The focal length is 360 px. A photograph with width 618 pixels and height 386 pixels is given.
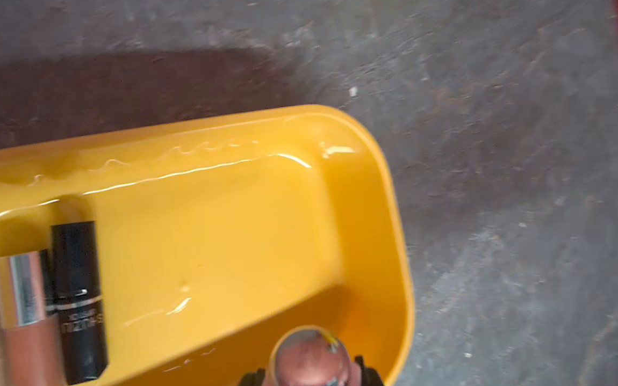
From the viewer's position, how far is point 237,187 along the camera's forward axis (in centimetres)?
24.1

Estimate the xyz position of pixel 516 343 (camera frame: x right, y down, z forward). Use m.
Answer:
(0.210, 0.143, 0.372)

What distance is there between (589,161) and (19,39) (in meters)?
0.564

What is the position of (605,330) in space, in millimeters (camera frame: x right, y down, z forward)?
(362, 157, 448)

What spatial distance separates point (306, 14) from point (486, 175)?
22.8 centimetres

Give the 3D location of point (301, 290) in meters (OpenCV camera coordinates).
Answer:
(-0.006, 0.065, 0.260)

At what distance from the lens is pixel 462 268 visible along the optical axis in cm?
34.1

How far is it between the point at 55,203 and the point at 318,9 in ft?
0.715

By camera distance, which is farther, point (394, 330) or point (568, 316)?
point (568, 316)

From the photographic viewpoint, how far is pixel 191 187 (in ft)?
0.747

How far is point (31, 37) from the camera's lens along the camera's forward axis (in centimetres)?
19.7

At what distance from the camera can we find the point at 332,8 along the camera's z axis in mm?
286

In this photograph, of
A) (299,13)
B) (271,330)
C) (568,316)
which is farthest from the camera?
(568,316)

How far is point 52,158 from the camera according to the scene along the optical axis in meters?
0.147

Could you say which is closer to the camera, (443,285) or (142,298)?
(142,298)

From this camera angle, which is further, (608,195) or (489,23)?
(608,195)

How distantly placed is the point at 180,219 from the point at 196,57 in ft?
0.327

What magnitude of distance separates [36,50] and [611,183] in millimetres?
608

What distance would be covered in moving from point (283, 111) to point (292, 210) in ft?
0.283

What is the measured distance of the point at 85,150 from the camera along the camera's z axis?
0.489ft

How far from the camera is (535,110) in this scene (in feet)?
1.317

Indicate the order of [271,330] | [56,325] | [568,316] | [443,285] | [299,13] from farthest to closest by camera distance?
1. [568,316]
2. [443,285]
3. [299,13]
4. [271,330]
5. [56,325]

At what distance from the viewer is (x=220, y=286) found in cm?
23.4
